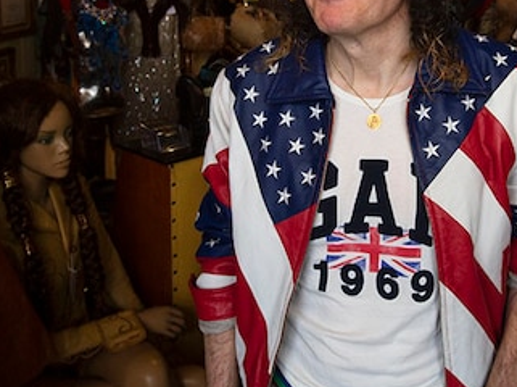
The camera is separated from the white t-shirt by 1100 millimeters.
